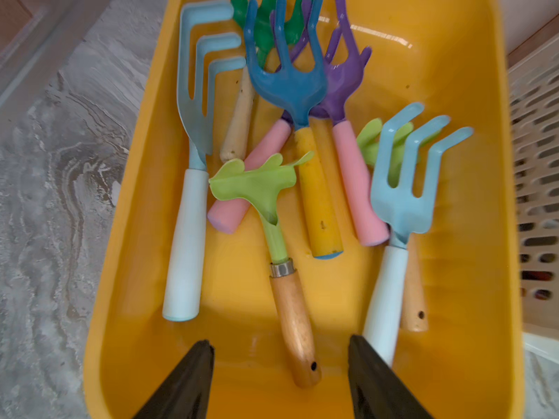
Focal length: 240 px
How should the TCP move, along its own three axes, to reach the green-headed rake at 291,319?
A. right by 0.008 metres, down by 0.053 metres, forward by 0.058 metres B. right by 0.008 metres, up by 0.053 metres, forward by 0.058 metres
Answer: A. right by 0.008 metres, down by 0.053 metres, forward by 0.058 metres
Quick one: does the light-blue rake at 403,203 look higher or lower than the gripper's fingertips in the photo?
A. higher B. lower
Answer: A. higher
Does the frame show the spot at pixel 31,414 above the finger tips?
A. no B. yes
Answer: A. no
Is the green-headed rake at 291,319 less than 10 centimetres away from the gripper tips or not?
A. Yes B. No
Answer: A. Yes
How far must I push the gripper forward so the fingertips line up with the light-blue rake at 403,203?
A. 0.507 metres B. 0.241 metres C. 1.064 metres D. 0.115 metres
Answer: D. 0.115 metres
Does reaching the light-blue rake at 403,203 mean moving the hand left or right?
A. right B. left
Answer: A. right
